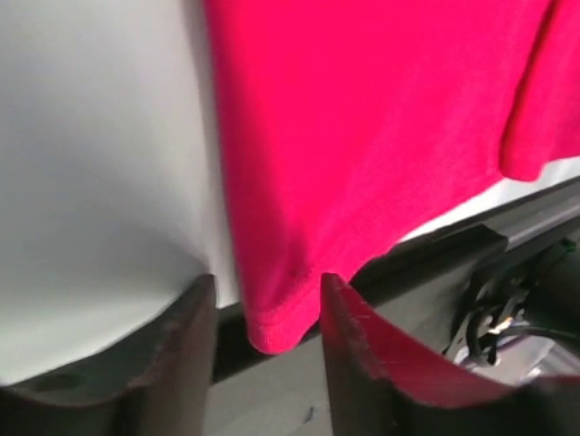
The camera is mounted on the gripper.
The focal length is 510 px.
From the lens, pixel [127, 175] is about eleven centimetres away.
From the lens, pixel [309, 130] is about thirteen centimetres away.
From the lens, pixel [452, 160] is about twenty centimetres away.
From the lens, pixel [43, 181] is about ten centimetres away.
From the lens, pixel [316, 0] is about twelve centimetres away.
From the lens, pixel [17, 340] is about twelve centimetres away.
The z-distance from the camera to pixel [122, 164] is eleven centimetres.
